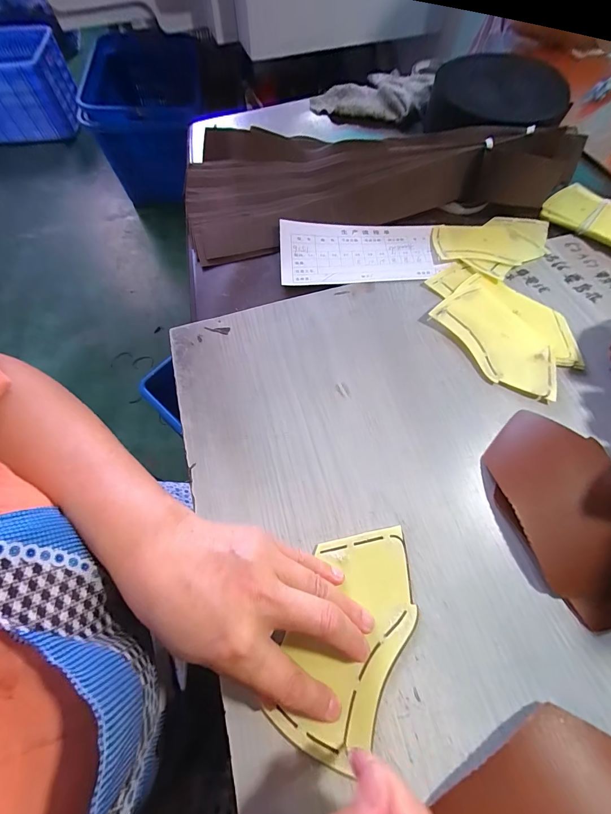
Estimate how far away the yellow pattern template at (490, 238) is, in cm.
39.7
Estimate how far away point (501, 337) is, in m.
0.328
